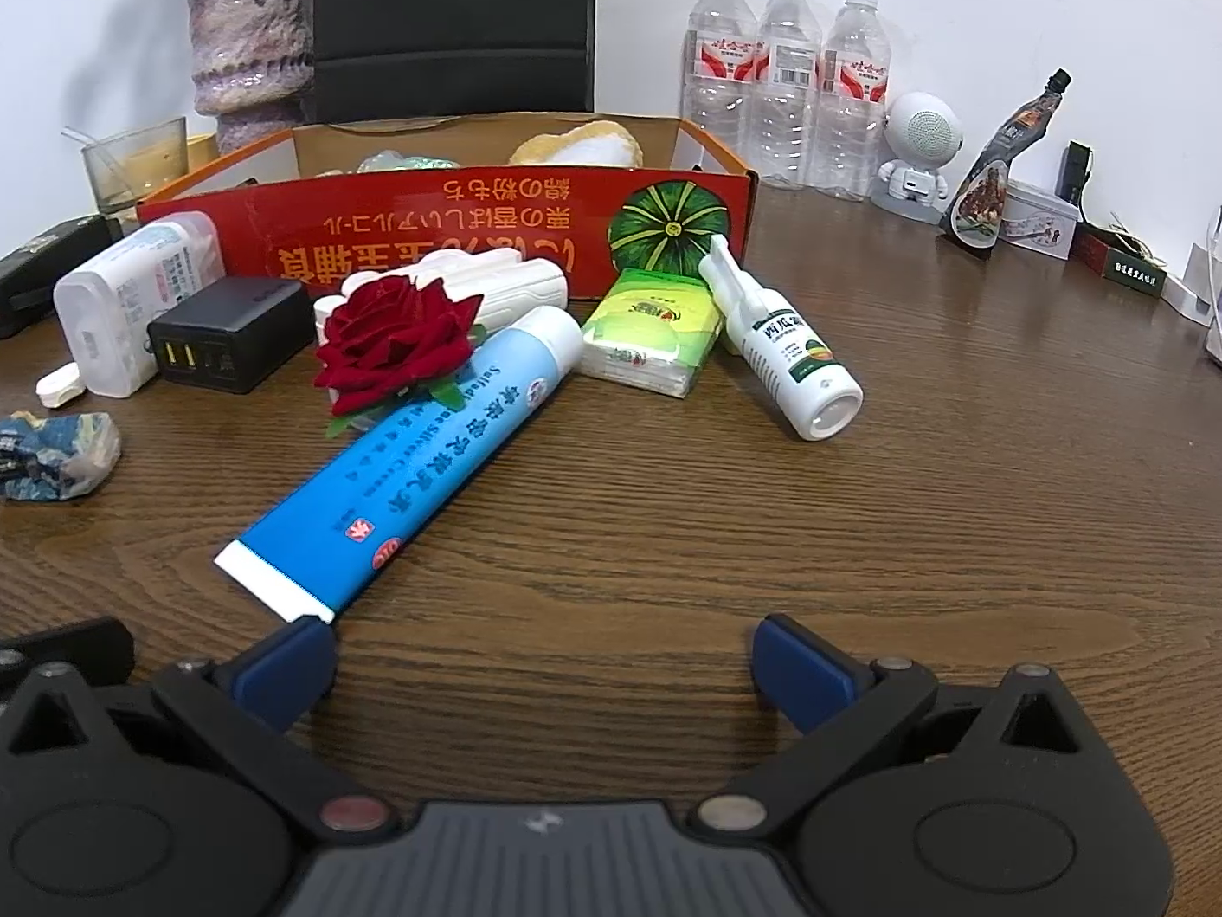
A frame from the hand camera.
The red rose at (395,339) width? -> 59 mm
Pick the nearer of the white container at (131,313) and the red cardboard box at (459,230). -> the white container
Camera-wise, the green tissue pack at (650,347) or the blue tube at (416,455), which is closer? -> the blue tube
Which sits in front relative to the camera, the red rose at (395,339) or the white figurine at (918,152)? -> the red rose
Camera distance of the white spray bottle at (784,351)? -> 222 mm
